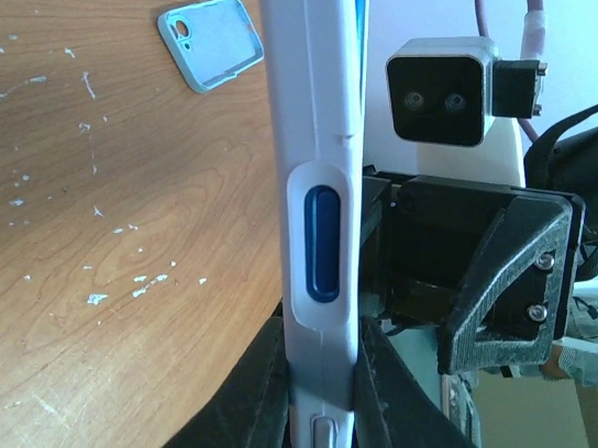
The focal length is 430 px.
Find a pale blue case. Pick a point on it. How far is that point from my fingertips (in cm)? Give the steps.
Where the fingertips would meet: at (319, 343), depth ≈ 9.5 cm
Pale blue case: at (209, 40), depth ≈ 42.8 cm
Forward = object depth - fingertip depth = 42.8 - 9.5 = 33.3 cm
Right of the fingertips ≈ -10.5 cm
Down from the fingertips ≈ -18.0 cm
Straight-line distance = sqrt(forward^2 + right^2 + down^2) = sqrt(33.3^2 + (-10.5)^2 + (-18.0)^2) = 39.3 cm
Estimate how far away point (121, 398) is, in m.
0.255
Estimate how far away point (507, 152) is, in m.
0.203
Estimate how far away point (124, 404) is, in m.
0.256
